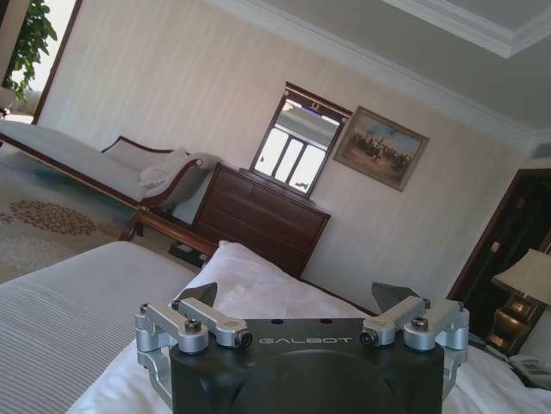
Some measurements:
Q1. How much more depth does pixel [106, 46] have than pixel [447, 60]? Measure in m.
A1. 0.65

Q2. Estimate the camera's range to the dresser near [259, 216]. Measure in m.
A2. 3.07

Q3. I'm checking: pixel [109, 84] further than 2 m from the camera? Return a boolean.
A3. true

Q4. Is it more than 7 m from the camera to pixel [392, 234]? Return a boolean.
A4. false

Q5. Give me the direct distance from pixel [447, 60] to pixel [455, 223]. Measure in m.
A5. 1.57

